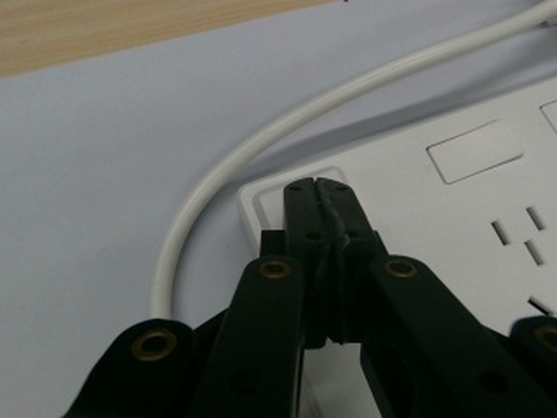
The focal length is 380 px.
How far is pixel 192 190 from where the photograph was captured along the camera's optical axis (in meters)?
0.141

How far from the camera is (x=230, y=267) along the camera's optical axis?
0.437 ft

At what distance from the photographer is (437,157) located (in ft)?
0.390

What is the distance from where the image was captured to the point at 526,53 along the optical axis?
162mm

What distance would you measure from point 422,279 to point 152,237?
9.7 centimetres

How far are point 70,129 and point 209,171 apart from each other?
2.46 inches

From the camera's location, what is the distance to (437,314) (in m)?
0.062

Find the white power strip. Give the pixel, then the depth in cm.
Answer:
[530, 201], 11.5 cm

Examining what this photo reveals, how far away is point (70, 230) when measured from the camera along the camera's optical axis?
0.448ft

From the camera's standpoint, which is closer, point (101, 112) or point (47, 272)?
point (47, 272)

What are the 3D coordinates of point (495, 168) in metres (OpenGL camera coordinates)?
(0.069, 0.013, -0.118)

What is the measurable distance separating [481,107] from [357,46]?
0.207 ft

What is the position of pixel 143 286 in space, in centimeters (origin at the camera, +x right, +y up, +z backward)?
(-4.6, -2.7, -13.0)

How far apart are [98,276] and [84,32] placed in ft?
0.430

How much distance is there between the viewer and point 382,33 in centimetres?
16.6

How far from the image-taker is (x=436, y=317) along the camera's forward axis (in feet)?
0.200

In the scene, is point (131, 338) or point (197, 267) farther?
point (197, 267)

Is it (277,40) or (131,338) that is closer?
(131,338)
